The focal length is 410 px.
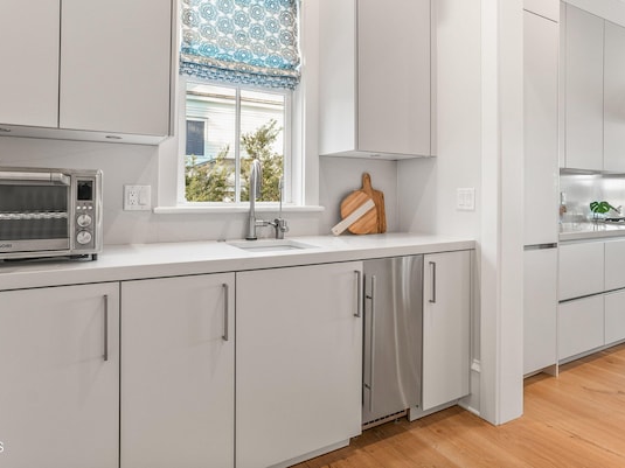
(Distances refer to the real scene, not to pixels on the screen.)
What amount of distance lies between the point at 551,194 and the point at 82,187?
2.51 meters

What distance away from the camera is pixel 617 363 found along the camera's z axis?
2.94 metres

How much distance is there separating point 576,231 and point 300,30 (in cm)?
220

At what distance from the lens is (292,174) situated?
97.8 inches

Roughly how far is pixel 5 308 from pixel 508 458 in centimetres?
198

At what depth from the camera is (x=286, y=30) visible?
237cm

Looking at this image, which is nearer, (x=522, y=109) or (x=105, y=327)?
(x=105, y=327)

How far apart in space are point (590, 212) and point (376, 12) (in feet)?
9.49

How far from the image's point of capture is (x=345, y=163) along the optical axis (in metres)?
2.57

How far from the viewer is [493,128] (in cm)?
205

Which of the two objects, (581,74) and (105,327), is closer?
(105,327)

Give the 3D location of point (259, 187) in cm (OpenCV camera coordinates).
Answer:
(-29, -25, 222)

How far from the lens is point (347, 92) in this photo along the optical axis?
2236 millimetres

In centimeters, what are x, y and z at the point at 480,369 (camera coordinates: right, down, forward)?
(86, 69, 216)

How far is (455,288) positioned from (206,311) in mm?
1296

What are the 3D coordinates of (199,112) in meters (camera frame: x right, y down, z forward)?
(-0.62, -0.66, 2.21)

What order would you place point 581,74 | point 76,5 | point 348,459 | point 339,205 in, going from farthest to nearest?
point 581,74
point 339,205
point 348,459
point 76,5

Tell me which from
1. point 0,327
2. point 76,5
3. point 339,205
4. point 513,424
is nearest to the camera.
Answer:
point 0,327

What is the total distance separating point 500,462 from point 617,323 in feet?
6.56

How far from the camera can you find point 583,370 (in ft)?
9.19

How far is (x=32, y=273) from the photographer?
1.15m

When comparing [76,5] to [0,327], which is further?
[76,5]

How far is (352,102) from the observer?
7.22ft
